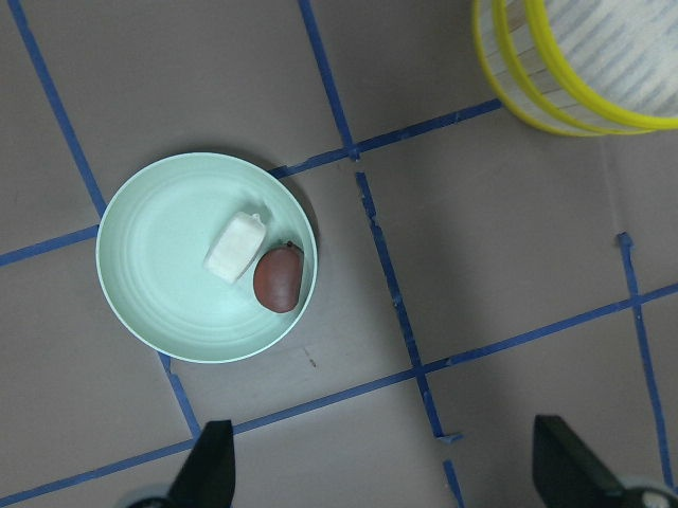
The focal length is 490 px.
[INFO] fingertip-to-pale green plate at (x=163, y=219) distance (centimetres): 36.3
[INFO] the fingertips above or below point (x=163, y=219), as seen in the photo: below
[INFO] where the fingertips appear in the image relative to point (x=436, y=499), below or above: above
